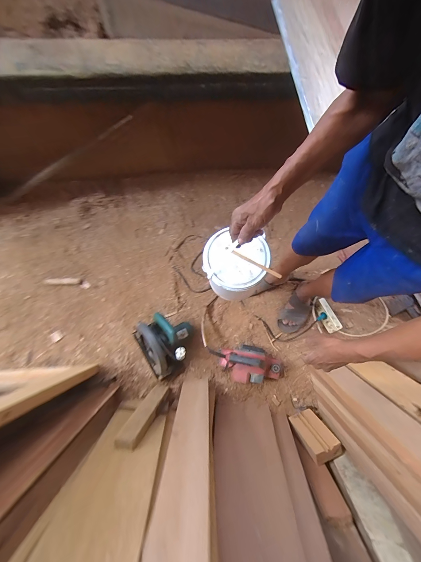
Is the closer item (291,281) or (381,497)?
(381,497)

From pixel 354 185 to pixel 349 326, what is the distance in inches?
30.61

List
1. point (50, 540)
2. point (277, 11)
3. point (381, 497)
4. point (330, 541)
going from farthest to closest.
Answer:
point (277, 11)
point (381, 497)
point (330, 541)
point (50, 540)

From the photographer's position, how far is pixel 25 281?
116.3cm

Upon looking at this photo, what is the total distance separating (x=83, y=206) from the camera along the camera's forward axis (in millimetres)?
1252

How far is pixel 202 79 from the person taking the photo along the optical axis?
29.64 inches

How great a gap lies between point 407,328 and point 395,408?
41.1cm

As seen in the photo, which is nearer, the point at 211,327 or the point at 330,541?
the point at 330,541

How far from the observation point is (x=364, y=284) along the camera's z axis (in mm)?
649

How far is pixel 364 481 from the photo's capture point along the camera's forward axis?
0.795m

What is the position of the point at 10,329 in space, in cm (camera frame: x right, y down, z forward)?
(-92.2, 22.5, 111.1)

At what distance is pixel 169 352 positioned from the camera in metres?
0.934

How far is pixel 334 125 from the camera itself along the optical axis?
1.304ft

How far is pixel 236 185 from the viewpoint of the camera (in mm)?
1322

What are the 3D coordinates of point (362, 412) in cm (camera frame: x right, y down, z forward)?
(44.0, 38.2, 69.9)

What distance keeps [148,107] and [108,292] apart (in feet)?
2.629

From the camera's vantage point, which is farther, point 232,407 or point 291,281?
point 291,281

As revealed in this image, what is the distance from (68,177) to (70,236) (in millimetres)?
288

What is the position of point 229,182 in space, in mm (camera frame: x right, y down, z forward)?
(102, -541, 1323)

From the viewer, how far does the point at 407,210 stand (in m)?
0.477

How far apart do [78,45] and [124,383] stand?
1.178m

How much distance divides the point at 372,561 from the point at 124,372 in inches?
37.72

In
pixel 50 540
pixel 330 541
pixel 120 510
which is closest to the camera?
pixel 50 540
